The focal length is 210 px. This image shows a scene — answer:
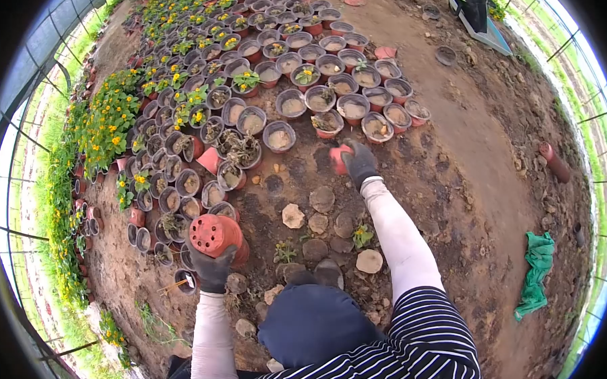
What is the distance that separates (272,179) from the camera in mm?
673

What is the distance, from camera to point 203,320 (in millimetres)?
309

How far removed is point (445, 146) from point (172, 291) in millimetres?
1240

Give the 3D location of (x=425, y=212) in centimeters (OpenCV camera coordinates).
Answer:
(38.0, 7.2, 56.9)

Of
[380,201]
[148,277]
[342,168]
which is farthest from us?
[148,277]

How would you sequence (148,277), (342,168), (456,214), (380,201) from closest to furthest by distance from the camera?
(380,201)
(342,168)
(456,214)
(148,277)

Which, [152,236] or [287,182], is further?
[152,236]

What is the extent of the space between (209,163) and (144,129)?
429 millimetres

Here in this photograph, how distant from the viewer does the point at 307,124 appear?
0.683 m

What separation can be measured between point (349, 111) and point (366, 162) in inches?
9.97

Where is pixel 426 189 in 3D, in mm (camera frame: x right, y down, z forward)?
(398, -1, 591)

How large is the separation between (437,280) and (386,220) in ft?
0.512

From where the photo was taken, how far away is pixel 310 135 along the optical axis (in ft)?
2.225

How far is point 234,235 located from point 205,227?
6.9 centimetres

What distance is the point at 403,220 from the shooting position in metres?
0.374

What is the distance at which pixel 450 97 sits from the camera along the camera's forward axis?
0.639 m

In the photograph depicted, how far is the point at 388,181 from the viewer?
620mm

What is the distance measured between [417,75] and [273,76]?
0.583 metres

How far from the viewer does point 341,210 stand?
60.9cm

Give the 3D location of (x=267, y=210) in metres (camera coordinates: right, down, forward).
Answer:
(-0.115, 0.067, 0.662)

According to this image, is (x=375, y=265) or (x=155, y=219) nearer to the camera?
(x=375, y=265)

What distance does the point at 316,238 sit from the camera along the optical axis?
0.613 metres

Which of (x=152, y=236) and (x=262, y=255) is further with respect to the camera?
(x=152, y=236)
